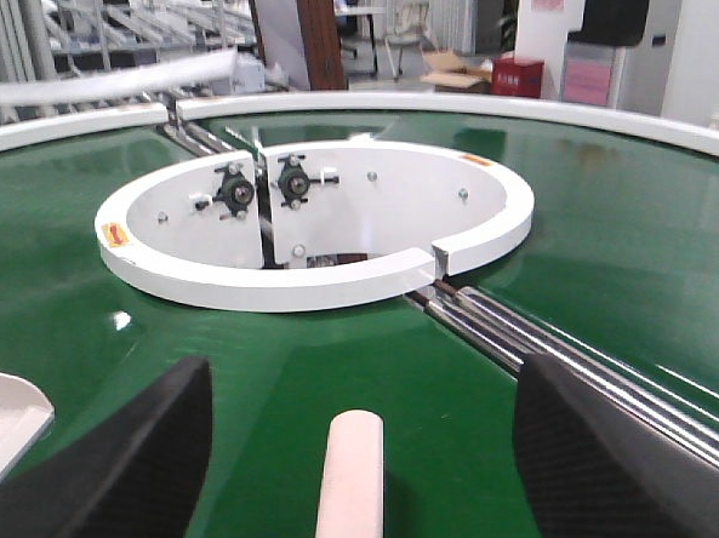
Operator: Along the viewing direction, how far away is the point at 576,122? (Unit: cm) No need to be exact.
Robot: Roughly 146 cm
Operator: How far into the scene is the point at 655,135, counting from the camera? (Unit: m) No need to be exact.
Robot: Roughly 1.31 m
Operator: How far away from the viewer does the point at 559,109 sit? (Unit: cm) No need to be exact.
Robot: Roughly 149 cm
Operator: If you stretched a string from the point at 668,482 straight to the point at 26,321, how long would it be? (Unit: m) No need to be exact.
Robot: Roughly 0.71 m
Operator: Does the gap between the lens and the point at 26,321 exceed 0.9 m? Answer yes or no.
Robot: No
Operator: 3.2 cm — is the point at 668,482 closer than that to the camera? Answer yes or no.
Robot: No
